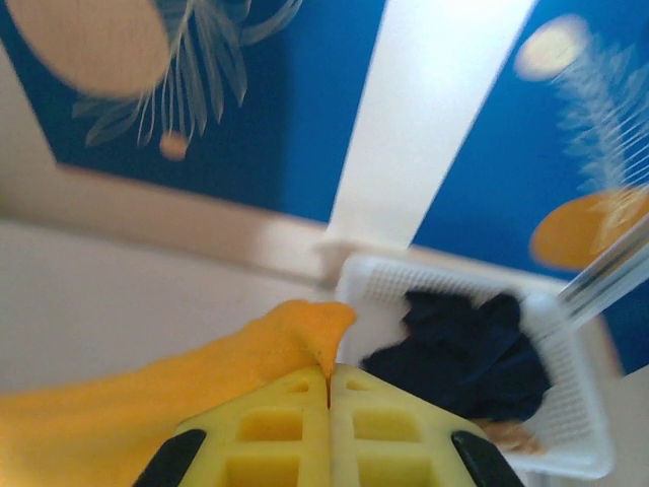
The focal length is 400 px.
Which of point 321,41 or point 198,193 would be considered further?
point 198,193

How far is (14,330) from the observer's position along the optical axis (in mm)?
552

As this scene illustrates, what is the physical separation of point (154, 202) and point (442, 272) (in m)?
0.453

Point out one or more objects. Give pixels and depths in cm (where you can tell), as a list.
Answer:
- cloth (304, 325)
- white basket (568, 445): 49.2 cm

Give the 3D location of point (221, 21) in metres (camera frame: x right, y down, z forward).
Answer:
(-0.101, -0.221, 0.394)

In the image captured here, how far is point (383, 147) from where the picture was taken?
1.559ft

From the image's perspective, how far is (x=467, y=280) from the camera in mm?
609

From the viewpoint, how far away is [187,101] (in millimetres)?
470

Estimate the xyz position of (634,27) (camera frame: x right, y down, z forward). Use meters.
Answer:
(0.271, -0.187, 0.344)

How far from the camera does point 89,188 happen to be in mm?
608

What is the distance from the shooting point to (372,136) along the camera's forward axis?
466mm

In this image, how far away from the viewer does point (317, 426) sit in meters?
0.065

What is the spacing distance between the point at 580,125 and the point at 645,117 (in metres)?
0.057

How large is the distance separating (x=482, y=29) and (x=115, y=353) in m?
0.593

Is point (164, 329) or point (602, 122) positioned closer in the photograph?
point (602, 122)

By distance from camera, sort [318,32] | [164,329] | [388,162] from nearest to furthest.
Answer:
1. [318,32]
2. [388,162]
3. [164,329]

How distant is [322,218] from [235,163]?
0.145 meters

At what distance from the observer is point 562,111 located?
407 mm
